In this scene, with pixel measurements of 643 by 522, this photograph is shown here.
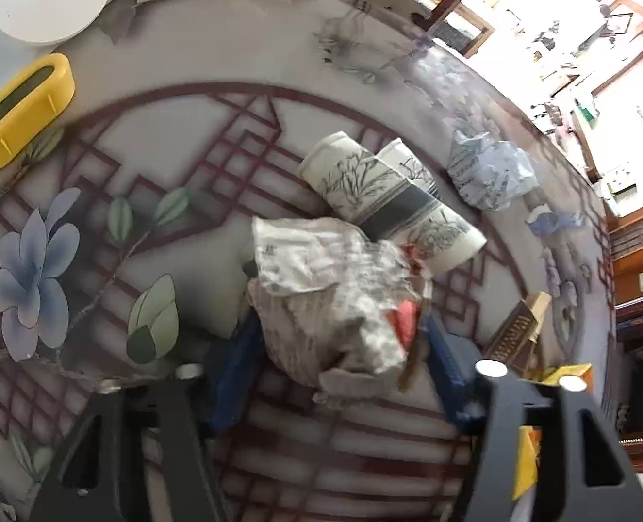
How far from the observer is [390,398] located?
0.149 meters

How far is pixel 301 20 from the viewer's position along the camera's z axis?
0.219 metres

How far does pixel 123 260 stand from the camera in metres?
0.123

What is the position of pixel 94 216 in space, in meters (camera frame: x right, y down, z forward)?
(-0.120, -0.020, 0.122)

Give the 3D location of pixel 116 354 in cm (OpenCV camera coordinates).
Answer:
(-9.6, 4.6, 11.0)

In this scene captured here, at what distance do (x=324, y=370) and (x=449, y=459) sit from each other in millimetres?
135

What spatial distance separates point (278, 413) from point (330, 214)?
0.361ft

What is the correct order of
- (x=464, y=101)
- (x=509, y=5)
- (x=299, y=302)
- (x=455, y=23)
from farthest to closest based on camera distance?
(x=509, y=5)
(x=455, y=23)
(x=464, y=101)
(x=299, y=302)

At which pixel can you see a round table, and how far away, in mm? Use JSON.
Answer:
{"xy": [295, 52], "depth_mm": 201}

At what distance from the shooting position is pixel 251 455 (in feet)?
0.388

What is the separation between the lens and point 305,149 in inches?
6.91

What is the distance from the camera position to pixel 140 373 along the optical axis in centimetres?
11.3

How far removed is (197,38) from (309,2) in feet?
0.495

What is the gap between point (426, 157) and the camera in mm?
212

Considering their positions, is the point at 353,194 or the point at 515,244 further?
the point at 515,244

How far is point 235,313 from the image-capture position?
0.136m

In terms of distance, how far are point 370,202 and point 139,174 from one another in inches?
4.86
